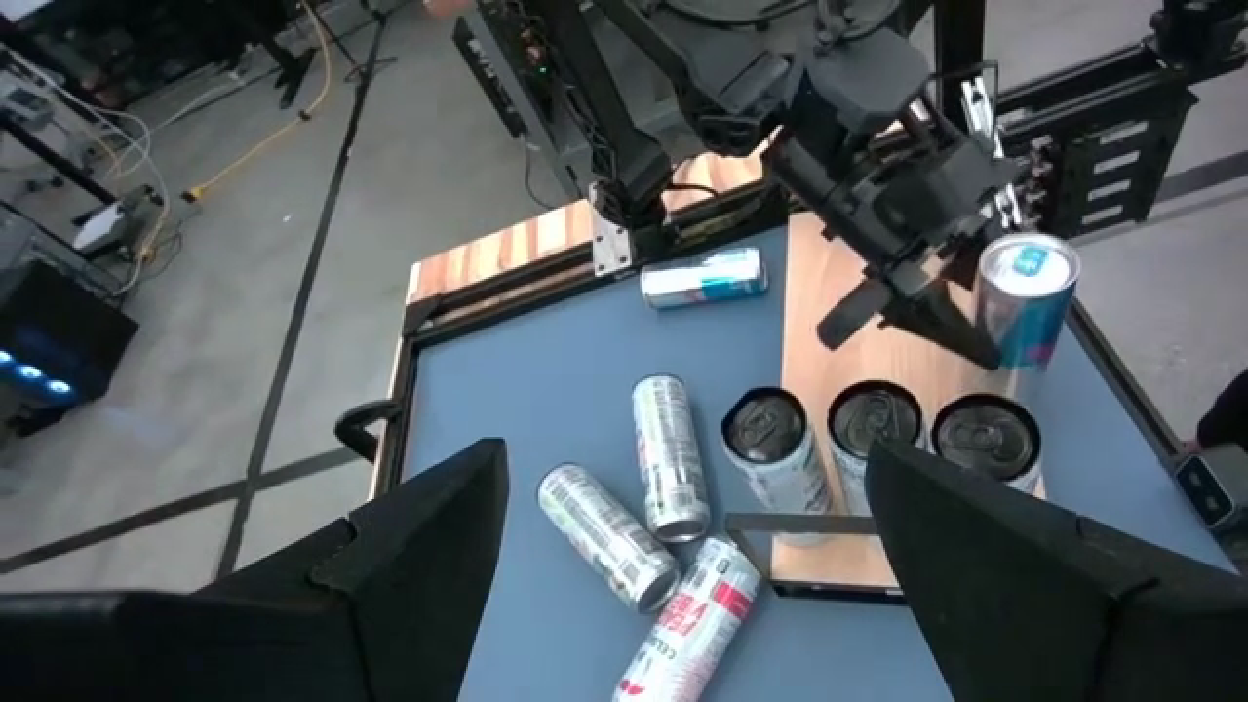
**Reading this photo left to right like a line of text, which comes first, the tall silver-and-blue beverage can at (1028,262) or the silver can at (677,507)?**
The silver can

**For an arm entering from the left edge of the camera's view, which of the tall silver-and-blue beverage can at (1028,262) or the silver can at (677,507) is first in line?**
The silver can

**If a printer prints this photo starting from its top edge, which of the silver can at (677,507) or the tall silver-and-blue beverage can at (1028,262) gets printed first?**
The tall silver-and-blue beverage can

